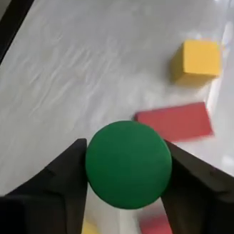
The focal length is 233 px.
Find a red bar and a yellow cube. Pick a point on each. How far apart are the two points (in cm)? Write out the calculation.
Red bar: at (175, 121), depth ≈ 19.3 cm
Yellow cube: at (197, 59), depth ≈ 18.9 cm
Gap in the image plane ≈ 5.4 cm
Depth gap = 19.3 - 18.9 = 0.4 cm
Straight-line distance = √(gap in the image plane² + depth gap²) = √(5.4² + 0.4²) = 5.4 cm
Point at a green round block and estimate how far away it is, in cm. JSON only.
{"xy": [127, 163], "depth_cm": 7.6}
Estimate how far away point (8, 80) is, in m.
0.22
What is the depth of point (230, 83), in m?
0.22
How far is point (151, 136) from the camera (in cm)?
7.9
